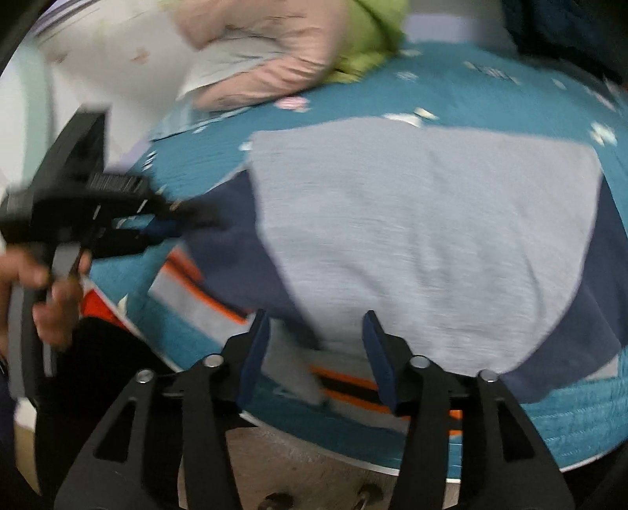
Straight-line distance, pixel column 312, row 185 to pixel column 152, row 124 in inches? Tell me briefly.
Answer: Best guess: 34.0 inches.
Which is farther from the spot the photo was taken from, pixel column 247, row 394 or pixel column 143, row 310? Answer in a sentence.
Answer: Pixel column 143, row 310 lies farther out.
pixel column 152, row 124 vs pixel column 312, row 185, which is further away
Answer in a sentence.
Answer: I think pixel column 152, row 124.
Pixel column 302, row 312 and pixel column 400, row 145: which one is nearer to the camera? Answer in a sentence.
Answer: That would be pixel column 302, row 312.
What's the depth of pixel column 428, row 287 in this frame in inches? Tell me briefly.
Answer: 6.0 inches, roughly.
